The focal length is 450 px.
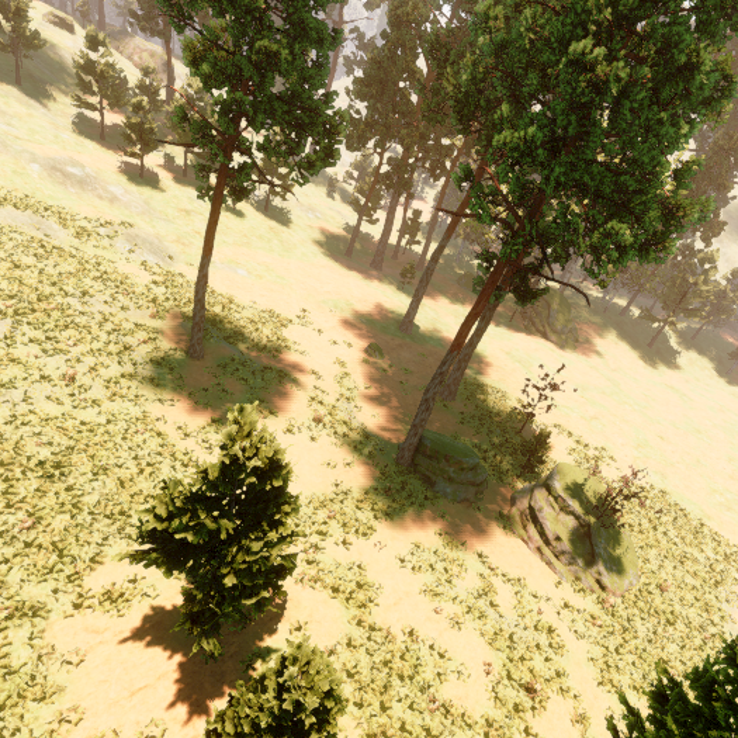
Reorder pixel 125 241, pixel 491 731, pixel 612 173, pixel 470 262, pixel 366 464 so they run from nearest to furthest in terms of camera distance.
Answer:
pixel 491 731 < pixel 612 173 < pixel 366 464 < pixel 125 241 < pixel 470 262

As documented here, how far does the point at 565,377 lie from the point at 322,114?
34.5 meters

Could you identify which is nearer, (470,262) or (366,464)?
(366,464)

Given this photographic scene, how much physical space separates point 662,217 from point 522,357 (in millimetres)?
29861

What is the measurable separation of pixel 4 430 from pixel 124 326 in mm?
9506

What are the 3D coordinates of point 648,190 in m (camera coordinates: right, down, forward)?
(9.99, -6.30, 15.86)

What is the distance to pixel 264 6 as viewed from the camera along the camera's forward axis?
17229 mm

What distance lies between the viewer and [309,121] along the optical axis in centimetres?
2026

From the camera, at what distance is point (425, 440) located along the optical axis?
84.9 feet

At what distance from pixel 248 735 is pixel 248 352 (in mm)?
23270

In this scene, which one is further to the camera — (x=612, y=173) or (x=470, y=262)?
(x=470, y=262)

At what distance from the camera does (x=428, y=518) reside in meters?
23.2

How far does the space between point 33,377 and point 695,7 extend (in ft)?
98.5

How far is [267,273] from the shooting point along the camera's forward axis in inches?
1604

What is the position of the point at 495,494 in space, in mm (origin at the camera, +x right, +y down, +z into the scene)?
(7769, 7696, 26573)

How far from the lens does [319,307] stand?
3949 cm

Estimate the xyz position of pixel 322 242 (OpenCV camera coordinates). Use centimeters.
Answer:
(-517, -1439, 5346)

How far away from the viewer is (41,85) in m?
48.8

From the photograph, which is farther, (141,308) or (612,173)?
(141,308)

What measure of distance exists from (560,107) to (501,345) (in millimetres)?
32992

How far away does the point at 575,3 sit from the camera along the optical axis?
14908 millimetres

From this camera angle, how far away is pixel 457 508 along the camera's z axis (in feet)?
80.8

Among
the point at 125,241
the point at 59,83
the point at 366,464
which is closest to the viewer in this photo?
the point at 366,464
